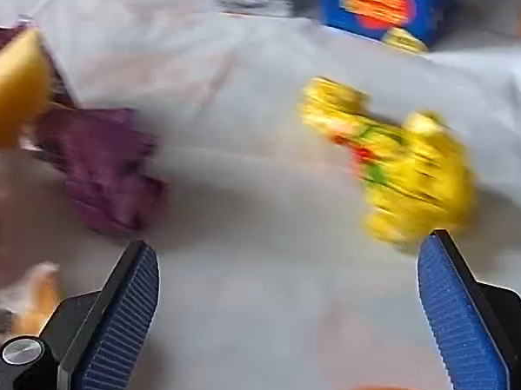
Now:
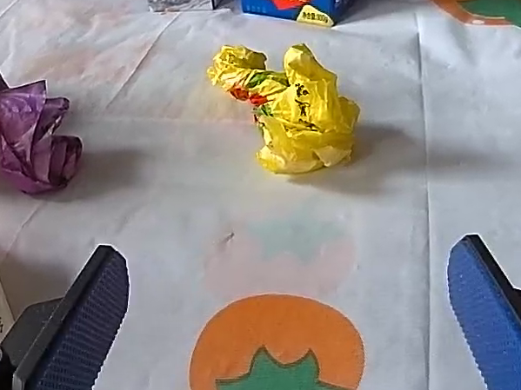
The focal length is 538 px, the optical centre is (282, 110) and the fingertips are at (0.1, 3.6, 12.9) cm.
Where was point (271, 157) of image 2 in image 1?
[382, 226]
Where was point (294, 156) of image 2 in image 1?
[408, 228]
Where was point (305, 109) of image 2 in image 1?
[427, 181]
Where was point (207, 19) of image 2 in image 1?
[287, 31]
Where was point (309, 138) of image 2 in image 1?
[428, 212]
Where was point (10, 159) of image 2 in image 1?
[85, 192]
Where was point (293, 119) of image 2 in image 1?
[411, 188]
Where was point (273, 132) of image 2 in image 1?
[387, 199]
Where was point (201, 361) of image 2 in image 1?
out of view
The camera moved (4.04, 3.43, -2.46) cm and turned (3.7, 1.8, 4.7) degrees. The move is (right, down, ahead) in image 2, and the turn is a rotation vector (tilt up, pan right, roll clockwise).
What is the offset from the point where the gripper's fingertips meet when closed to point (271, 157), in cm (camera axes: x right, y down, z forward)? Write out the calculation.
In image 1: (382, 226)
Lens distortion: small
Corrected for the turn = (382, 226) rotated by (-3.7, -1.8, -4.7) degrees = (377, 254)
Shift in x = 377 - 271 = 106 px
Pixels from centre = 377 - 282 = 95 px
Depth = (focal length * move right - pixels from centre * move ahead) / shift = (538 * 4.04 - 95 * (-2.46)) / 106 = (2173.52 - (-233.7)) / 106 = 2407.22 / 106 = 22.7 cm
Right of the camera = (x - centre x) * depth / focal length = (271 - 282) * 22.7 / 538 = -0.5 cm
Down from the camera = (y - centre y) * depth / focal length = (157 - 110) * 22.7 / 538 = 2.0 cm
From the fingertips = (right, down, depth) - fingertips = (-0.5, 2.0, 22.7) - (0.1, 3.6, 12.9) = (-0.6, -1.6, 9.8) cm
Is that point where the fingertips would close? no
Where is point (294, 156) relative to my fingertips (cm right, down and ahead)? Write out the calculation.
In image 1: (408, 228)
Lens distortion: small
Corrected for the turn = (408, 228) rotated by (-3.7, -1.8, -4.7) degrees = (403, 254)
Shift in x = 403 - 294 = 109 px
Pixels from centre = 403 - 282 = 121 px
Depth = (focal length * move right - pixels from centre * move ahead) / shift = (538 * 4.04 - 121 * (-2.46)) / 109 = (2173.52 - (-297.66)) / 109 = 2471.18 / 109 = 22.7 cm
Right of the camera = (x - centre x) * depth / focal length = (294 - 282) * 22.7 / 538 = 0.5 cm
Down from the camera = (y - centre y) * depth / focal length = (156 - 110) * 22.7 / 538 = 1.9 cm
From the fingertips = (right, down, depth) - fingertips = (0.5, 1.9, 22.7) - (0.1, 3.6, 12.9) = (0.4, -1.7, 9.8) cm
Is that point where the fingertips would close? no
